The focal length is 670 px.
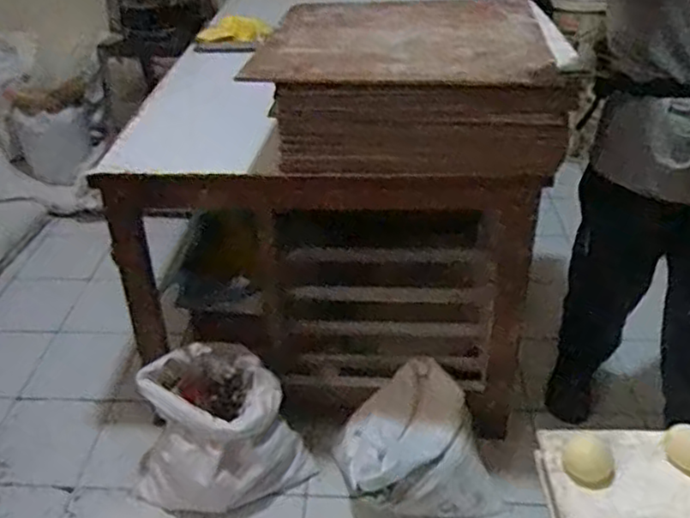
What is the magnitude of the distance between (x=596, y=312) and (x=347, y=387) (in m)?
0.65

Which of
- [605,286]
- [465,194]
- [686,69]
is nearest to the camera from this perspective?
[686,69]

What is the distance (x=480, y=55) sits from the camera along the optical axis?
132.4 cm

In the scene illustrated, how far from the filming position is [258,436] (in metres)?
1.57

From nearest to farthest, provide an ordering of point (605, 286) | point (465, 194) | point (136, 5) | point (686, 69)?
point (686, 69) → point (465, 194) → point (605, 286) → point (136, 5)

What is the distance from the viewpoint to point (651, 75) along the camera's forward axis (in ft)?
4.29

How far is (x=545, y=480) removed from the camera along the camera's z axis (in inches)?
30.71

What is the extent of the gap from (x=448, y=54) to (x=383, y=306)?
0.65 metres

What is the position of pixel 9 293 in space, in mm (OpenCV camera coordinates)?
(-1182, 120, 2325)

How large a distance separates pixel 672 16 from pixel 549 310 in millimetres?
762

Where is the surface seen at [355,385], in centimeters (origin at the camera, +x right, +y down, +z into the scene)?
(2.4, 31.9, 173.4)

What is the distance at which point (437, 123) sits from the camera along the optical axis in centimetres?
135.7

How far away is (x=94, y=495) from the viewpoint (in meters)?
1.65

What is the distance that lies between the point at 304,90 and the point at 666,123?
2.260ft

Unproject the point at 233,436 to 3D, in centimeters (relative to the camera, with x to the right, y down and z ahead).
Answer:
(-25.6, 40.1, 154.4)

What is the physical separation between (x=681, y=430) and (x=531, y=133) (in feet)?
2.39

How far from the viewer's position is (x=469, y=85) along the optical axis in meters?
1.26

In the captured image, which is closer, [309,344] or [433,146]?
[433,146]

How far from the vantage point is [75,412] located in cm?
186.7

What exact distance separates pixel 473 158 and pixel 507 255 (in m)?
0.30

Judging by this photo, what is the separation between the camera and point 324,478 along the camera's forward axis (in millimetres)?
1695

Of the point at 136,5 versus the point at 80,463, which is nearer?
the point at 80,463

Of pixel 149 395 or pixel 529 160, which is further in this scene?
pixel 149 395
